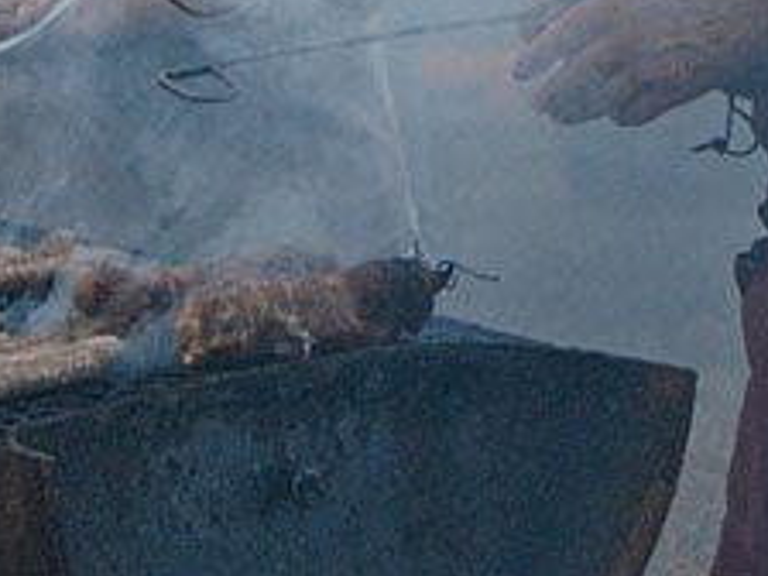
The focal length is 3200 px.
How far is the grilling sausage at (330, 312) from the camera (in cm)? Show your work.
Edge pixels: (172, 317), (448, 285)
Real size ≈ 26.6 cm
Size in the image = √((448 - 172)² + (317 - 285)²) = 278 px
Distance = focal length · real size / size in the image = 3200 · 26.6 / 278 = 306.2 cm
